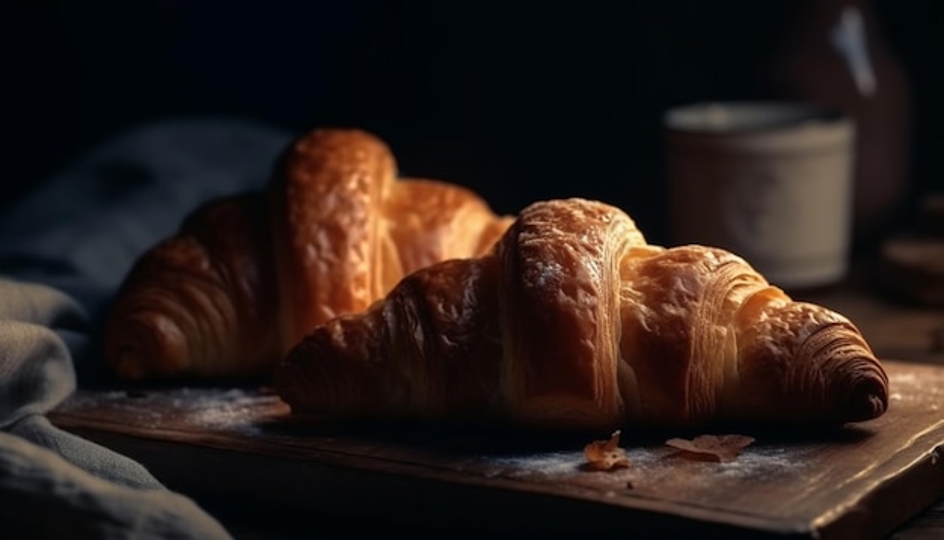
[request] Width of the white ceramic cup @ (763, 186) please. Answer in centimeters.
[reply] It's about 8.4 cm across.
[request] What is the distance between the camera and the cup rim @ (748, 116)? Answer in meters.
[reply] Somewhere near 0.939 m.
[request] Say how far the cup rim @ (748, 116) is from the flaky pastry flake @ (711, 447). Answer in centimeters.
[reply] approx 28.6 cm
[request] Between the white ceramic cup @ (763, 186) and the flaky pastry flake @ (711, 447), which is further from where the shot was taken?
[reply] I'd go with the white ceramic cup.
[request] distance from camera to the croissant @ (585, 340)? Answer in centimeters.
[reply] About 68.3 cm from the camera.
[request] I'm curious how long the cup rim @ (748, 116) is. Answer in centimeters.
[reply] About 7.2 cm, I think.
